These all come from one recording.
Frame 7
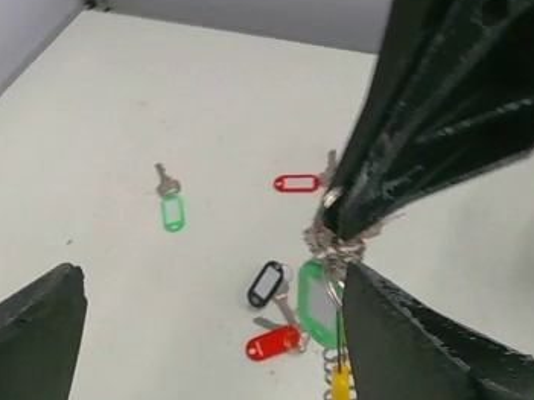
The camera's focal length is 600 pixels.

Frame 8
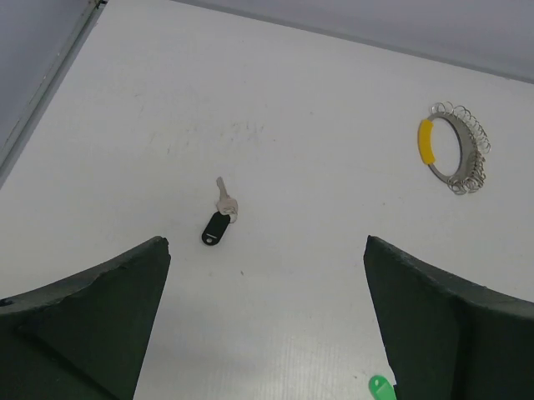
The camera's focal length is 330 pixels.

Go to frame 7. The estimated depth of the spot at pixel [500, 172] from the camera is 62.1 cm.
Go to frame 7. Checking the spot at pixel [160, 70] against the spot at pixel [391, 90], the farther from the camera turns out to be the spot at pixel [160, 70].
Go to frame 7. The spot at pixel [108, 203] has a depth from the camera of 63.7 cm.
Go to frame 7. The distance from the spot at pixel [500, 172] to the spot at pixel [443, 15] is 47.2 cm.
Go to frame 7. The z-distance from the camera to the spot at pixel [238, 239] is 59.3 cm.
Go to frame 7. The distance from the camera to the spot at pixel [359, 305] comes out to 13.5 cm.
